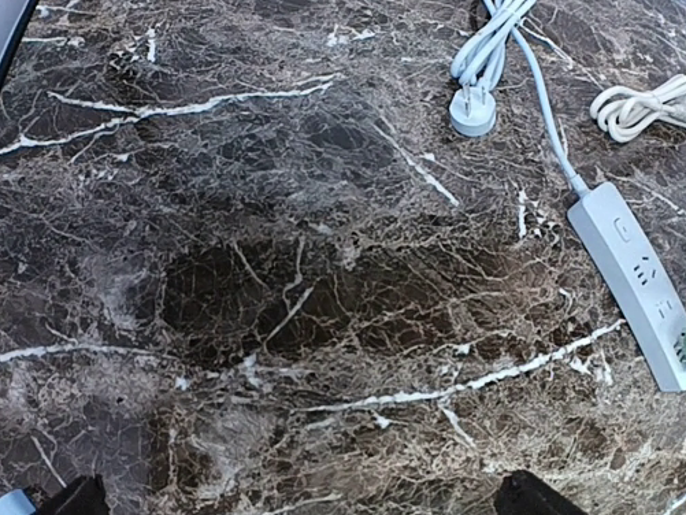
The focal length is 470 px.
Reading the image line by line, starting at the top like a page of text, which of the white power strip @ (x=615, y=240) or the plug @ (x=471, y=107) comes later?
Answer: the white power strip
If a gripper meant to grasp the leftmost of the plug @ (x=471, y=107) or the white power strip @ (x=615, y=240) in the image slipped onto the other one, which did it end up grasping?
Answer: the white power strip
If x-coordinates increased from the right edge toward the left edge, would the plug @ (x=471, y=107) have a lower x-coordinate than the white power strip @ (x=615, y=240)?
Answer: no
